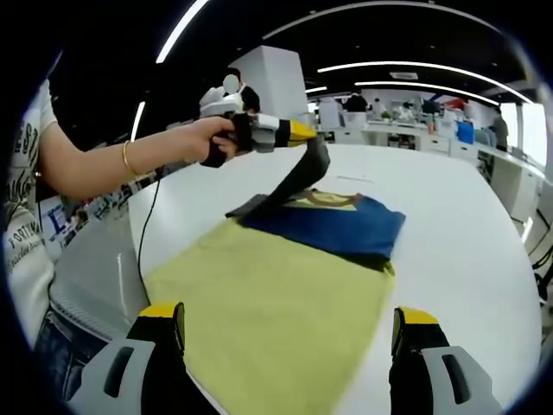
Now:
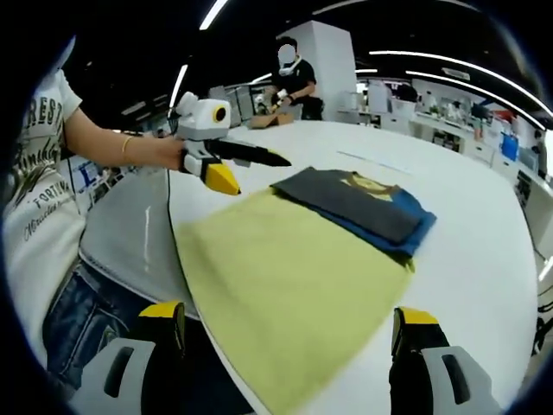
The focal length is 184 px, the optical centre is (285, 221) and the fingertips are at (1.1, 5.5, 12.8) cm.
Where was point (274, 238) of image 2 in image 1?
[241, 269]
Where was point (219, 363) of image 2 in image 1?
[213, 408]
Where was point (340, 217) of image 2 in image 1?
[306, 236]
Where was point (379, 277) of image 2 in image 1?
[359, 289]
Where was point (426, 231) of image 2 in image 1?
[397, 231]
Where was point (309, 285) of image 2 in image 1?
[287, 312]
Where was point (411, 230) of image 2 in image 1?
[382, 234]
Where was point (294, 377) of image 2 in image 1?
[294, 406]
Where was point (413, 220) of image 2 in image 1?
[382, 223]
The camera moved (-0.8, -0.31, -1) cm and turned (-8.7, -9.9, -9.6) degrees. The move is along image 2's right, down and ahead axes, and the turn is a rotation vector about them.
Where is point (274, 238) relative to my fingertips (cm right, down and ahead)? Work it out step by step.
In image 1: (241, 269)
Lens distortion: small
With the camera's turn undone = (241, 269) rotated by (8.7, 9.9, 9.6) degrees = (269, 234)
Shift in x = 269 - 274 = -5 px, too small to triangulate
Depth ≈ 29.7 cm
Right of the camera = (x - centre x) * depth / focal length = (274 - 285) * 29.7 / 184 = -1.8 cm
Down from the camera = (y - centre y) * depth / focal length = (238 - 221) * 29.7 / 184 = 2.7 cm
Offset = (right, down, depth) - fingertips = (-1.8, 2.7, 29.7) - (1.1, 5.5, 12.8) = (-2.9, -2.8, 16.9) cm
Between the fingers? no
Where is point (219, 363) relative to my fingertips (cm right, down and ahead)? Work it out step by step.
In image 1: (213, 408)
Lens distortion: too large to triangulate
Depth ≈ 16.3 cm
Right of the camera ≈ -8.1 cm
Down from the camera ≈ 17.3 cm
Offset = (right, down, depth) - fingertips = (-8.1, 17.3, 16.3) - (1.1, 5.5, 12.8) = (-9.2, 11.8, 3.5) cm
Between the fingers? no
